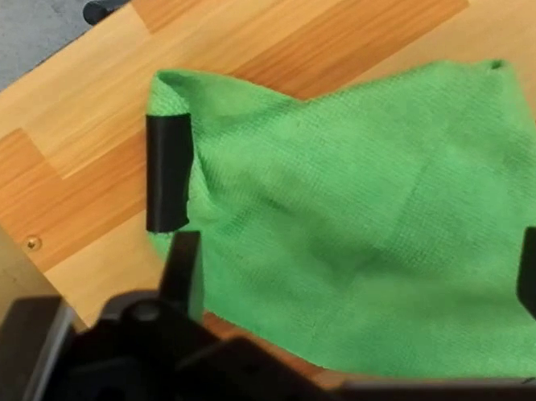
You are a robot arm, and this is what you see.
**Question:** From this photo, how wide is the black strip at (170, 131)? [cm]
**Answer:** 1.7

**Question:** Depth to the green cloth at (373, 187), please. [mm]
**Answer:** 219

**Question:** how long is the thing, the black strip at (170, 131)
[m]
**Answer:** 0.049

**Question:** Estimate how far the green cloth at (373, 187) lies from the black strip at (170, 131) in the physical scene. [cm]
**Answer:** 8.3

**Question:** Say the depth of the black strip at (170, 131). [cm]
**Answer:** 23.6

